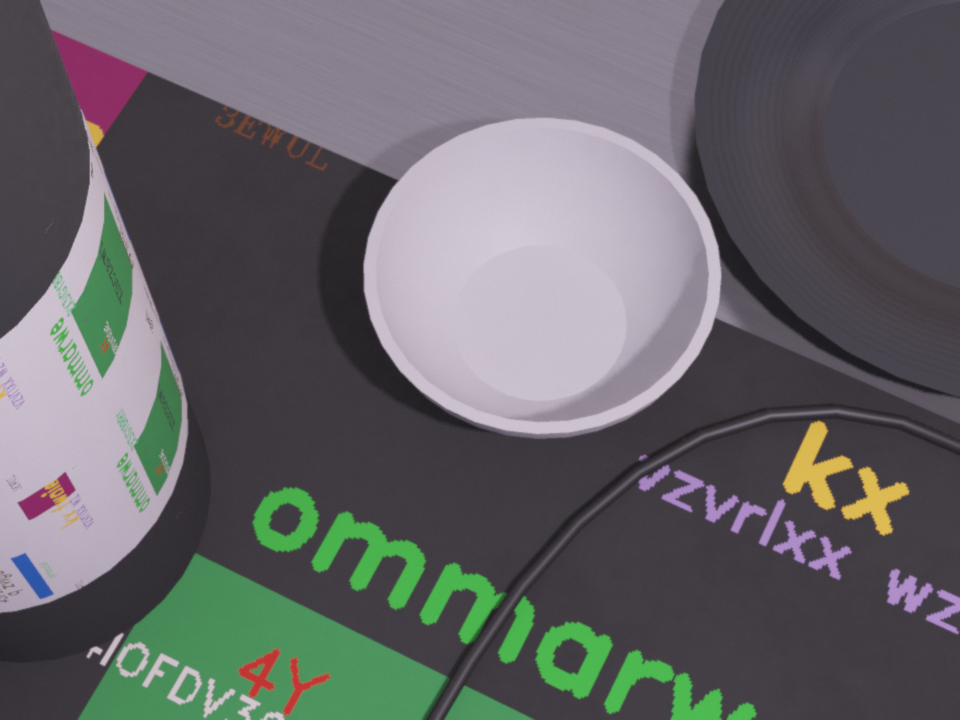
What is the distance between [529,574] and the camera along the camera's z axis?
18.20 inches

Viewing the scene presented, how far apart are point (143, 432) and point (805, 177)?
0.203 meters

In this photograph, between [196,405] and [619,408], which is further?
[196,405]

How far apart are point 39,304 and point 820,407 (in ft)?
0.745

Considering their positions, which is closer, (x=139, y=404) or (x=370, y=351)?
(x=139, y=404)

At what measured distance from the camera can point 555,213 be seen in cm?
49.9

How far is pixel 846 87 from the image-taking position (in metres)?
0.522

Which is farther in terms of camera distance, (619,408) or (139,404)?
(619,408)

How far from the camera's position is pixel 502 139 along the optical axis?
0.485 meters

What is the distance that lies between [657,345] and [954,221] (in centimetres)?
9.2

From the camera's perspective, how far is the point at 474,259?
0.498m

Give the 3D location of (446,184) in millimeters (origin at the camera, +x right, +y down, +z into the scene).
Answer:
(-9, -46, 487)

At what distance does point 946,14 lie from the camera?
0.532 m

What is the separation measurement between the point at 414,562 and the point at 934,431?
5.41 inches

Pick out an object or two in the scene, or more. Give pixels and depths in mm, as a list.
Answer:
- bowl (542, 277): 497 mm

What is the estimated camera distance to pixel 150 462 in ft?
1.350

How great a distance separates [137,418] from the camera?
0.393m

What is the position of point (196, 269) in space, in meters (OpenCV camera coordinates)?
(-0.077, -0.024, 0.504)
